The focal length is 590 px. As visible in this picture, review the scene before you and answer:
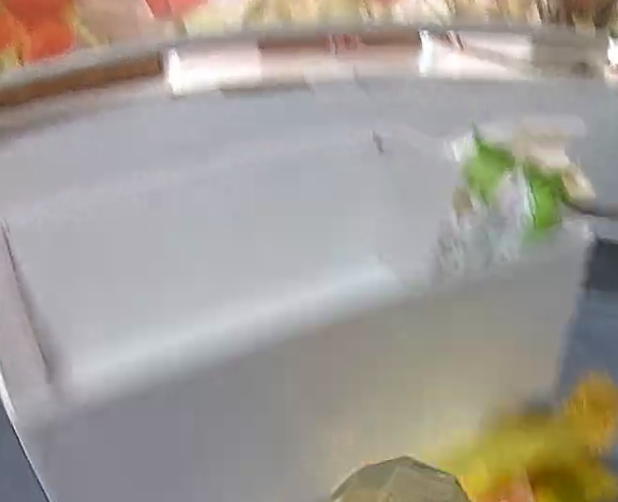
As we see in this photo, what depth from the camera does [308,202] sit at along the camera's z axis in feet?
1.437

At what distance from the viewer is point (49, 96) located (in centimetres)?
58.3

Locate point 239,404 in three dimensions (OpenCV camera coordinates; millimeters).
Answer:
(-27, 58, 217)

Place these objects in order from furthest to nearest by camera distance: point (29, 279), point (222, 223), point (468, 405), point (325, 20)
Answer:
point (325, 20), point (222, 223), point (29, 279), point (468, 405)

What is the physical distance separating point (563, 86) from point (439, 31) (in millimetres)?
171

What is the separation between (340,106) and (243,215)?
242mm

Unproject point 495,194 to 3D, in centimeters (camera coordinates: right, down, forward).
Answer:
(10.6, -3.5, 32.7)

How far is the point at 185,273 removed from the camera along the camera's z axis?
41.1 cm

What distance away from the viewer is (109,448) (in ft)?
0.636

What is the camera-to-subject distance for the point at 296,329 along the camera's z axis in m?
0.215

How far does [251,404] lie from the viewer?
0.220m

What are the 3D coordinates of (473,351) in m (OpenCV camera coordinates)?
(0.081, 0.048, 0.277)

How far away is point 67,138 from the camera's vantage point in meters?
0.555

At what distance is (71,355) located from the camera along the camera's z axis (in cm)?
39.1

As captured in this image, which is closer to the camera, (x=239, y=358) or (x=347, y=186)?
(x=239, y=358)

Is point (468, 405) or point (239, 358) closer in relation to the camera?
point (239, 358)

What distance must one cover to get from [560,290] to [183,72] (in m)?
0.483

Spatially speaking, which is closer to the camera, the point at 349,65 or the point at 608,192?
the point at 349,65

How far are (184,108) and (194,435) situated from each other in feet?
1.401

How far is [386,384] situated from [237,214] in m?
0.199

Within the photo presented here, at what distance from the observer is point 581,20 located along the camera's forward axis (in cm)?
64.6

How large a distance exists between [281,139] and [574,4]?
0.401 m

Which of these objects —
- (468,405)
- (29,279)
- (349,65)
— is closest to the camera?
(468,405)
